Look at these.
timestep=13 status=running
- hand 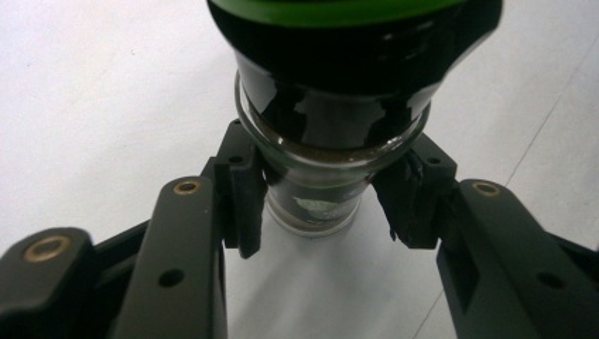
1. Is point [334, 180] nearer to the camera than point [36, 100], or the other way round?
point [334, 180]
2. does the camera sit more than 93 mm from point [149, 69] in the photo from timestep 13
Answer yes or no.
yes
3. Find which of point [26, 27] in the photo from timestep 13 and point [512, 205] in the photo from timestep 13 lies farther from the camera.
point [26, 27] in the photo from timestep 13
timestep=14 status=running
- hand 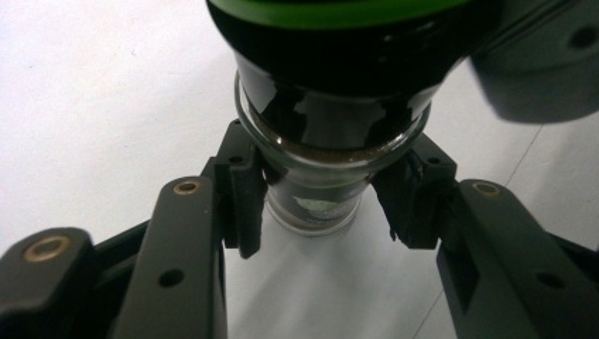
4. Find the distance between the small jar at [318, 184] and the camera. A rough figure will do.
approximately 69 mm
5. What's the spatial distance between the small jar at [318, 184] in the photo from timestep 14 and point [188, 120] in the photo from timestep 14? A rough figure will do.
approximately 107 mm
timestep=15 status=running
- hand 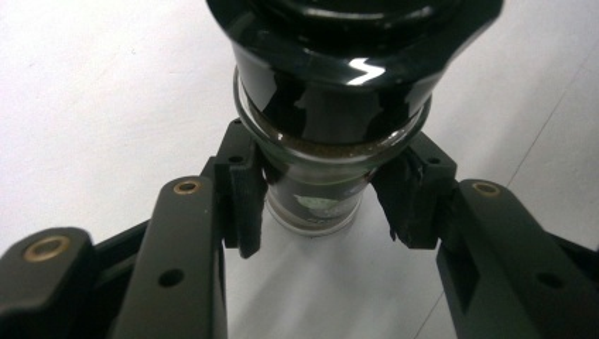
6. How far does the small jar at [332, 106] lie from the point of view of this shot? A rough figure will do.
approximately 46 mm
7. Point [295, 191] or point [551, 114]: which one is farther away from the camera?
point [551, 114]
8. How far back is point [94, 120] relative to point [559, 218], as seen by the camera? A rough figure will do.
approximately 22 mm
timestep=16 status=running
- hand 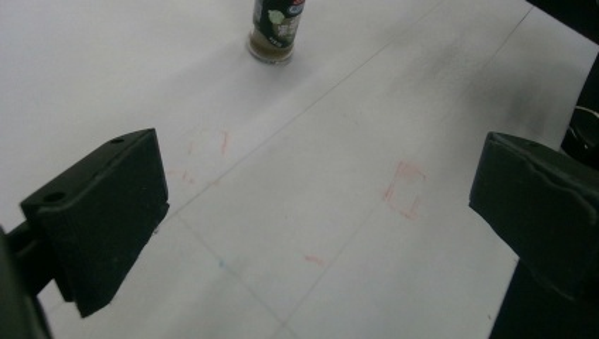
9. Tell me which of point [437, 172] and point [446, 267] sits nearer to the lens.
point [446, 267]
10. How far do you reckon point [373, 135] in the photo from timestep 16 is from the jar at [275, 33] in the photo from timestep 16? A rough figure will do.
approximately 114 mm
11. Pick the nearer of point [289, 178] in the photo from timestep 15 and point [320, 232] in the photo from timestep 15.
point [289, 178] in the photo from timestep 15
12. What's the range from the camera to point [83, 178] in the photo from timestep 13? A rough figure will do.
approximately 141 mm
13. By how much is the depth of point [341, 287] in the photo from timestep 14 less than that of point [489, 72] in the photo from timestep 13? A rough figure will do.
43 mm
